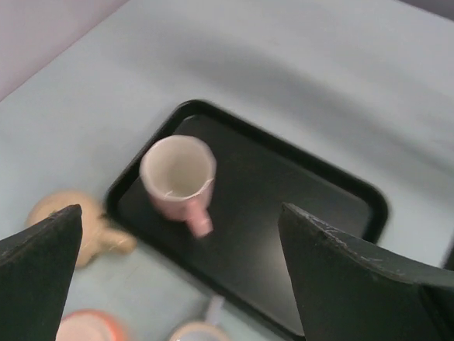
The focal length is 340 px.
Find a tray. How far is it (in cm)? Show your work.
Pixel: (268, 175)
Endpoints: (200, 279), (289, 144)
Size in the image = √((289 − 200)² + (279 − 144)²) = 162 px
Actual size ≈ 23.7 cm
Depth = focal length × actual size ÷ size in the image = 340 × 23.7 ÷ 162 = 49.7 cm
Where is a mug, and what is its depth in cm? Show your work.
Pixel: (177, 165)
Endpoints: (143, 183), (212, 187)
Size in the image = √((212 − 143)² + (187 − 183)²) = 69 px
Actual size ≈ 7.9 cm
Depth = focal length × actual size ÷ size in the image = 340 × 7.9 ÷ 69 = 38.9 cm
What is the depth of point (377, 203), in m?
0.46
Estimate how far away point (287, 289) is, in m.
0.42
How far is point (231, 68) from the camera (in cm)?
60.4
